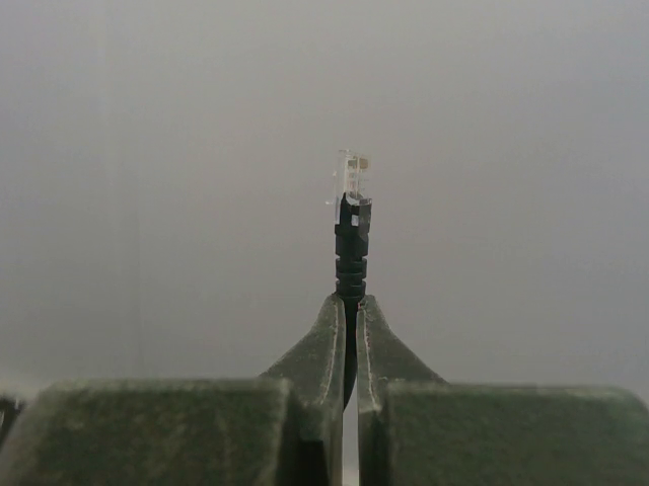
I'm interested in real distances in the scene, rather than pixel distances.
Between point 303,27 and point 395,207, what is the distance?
0.208m

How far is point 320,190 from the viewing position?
0.506m

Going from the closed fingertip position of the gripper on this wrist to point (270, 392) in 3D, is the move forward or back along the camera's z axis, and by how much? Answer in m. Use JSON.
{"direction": "back", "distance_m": 0.114}

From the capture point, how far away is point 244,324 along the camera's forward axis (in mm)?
617

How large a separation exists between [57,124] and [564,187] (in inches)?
23.36

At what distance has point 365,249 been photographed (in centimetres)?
13.6

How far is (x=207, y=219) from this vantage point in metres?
0.559

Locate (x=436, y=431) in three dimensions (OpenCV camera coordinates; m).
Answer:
(0.008, 0.014, 0.031)

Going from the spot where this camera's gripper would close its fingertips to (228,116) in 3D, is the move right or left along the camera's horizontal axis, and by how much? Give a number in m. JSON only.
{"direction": "left", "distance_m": 0.109}

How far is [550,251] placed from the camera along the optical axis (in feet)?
1.554

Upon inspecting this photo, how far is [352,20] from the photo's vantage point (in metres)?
0.427

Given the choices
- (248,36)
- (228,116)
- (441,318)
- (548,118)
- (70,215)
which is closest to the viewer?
(548,118)

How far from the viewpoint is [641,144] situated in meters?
0.408

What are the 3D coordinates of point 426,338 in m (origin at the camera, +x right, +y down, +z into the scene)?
(0.133, 0.124, 0.560)

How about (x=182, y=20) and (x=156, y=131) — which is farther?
(x=156, y=131)

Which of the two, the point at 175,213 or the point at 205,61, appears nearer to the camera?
the point at 205,61

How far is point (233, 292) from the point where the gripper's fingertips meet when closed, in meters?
0.468

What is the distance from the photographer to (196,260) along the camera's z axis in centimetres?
59.2

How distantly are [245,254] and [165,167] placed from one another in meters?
0.141

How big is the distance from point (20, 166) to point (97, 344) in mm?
284

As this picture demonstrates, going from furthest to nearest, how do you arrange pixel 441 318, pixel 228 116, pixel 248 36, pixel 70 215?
pixel 70 215 → pixel 441 318 → pixel 228 116 → pixel 248 36

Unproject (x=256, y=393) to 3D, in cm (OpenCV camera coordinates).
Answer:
(-0.5, 1.1, 3.4)

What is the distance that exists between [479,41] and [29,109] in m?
0.527

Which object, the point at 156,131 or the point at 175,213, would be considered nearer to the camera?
the point at 156,131

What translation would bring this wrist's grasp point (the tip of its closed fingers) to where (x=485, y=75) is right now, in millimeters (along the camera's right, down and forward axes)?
(154, -183, 269)

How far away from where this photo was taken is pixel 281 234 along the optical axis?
54.3cm

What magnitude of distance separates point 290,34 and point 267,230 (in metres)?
0.221
